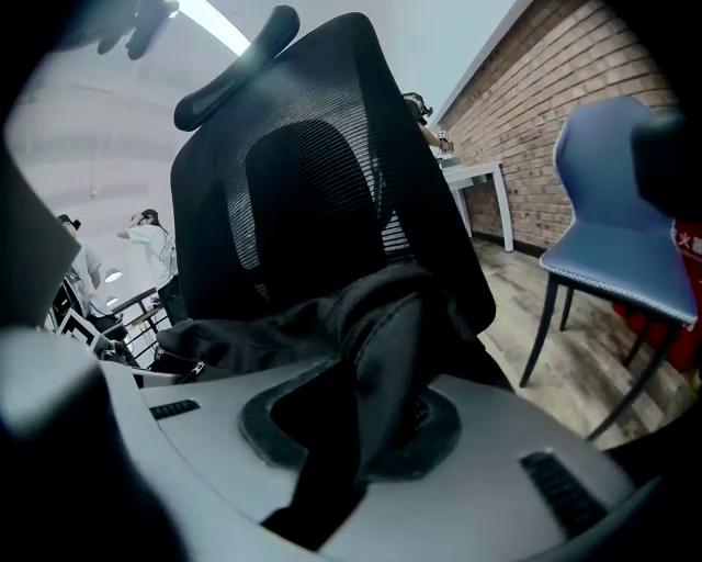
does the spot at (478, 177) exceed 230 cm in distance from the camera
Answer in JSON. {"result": false}
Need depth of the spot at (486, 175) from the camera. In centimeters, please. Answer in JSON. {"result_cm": 107.9}
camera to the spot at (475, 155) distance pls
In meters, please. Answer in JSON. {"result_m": 1.114}
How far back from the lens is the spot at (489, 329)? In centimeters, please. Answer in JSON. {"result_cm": 61.4}
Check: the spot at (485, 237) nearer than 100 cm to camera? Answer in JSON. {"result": false}
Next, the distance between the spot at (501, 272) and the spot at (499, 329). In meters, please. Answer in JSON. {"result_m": 0.586}
